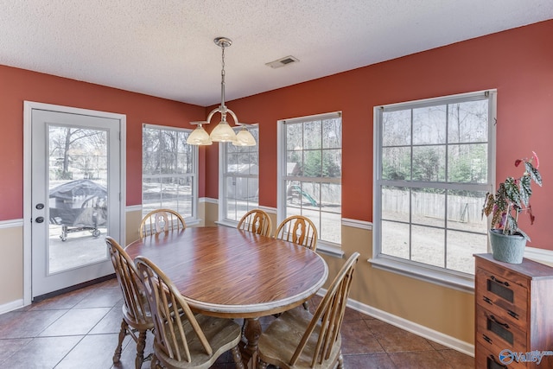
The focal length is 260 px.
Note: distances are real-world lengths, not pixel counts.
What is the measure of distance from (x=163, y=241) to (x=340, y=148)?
2.01m

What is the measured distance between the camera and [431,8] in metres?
1.66

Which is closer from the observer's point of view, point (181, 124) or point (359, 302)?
point (359, 302)

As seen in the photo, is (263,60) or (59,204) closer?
(263,60)

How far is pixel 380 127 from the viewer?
253 cm

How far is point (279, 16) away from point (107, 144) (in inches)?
106

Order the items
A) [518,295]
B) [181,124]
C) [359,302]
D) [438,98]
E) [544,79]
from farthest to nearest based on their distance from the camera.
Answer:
[181,124]
[359,302]
[438,98]
[544,79]
[518,295]

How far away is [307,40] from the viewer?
2064 mm

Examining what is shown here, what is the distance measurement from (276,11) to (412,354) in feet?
8.87

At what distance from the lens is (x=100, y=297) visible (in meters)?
2.82

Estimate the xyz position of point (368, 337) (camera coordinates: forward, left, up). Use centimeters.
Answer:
(221, -79, -132)

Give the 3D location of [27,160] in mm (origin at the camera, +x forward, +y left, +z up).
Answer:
(2674, 2590, 251)

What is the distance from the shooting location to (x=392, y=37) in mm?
2023

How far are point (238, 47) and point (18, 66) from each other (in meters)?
2.31

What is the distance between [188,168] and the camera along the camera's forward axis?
13.7 ft

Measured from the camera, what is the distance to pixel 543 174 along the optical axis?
5.80ft

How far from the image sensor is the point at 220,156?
4.10 meters

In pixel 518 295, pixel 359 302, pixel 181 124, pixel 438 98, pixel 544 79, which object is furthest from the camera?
pixel 181 124

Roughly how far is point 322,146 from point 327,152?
99mm

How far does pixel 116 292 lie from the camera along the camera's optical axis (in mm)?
2955

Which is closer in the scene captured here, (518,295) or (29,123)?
(518,295)

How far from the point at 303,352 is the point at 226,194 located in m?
2.99

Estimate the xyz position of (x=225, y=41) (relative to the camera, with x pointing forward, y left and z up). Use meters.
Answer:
(2.05, 0.41, 1.14)
